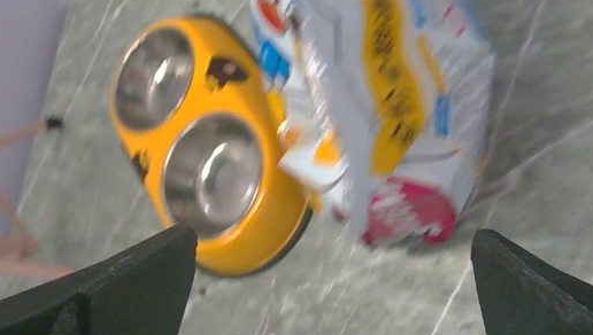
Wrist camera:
**Question:** Could you check which is nearer to the camera, the surface at (259, 87) or the surface at (353, 259)? Answer in JSON.
**Answer:** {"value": "surface at (353, 259)"}

**Question:** So how far away from us is the surface at (58, 333) in this picture in millimetres? A rough figure will do. Answer in JSON.
**Answer:** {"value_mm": 84}

**Question:** Which is more close to camera, the surface at (192, 43) or the surface at (538, 51)? Answer in JSON.
**Answer:** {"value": "surface at (538, 51)"}

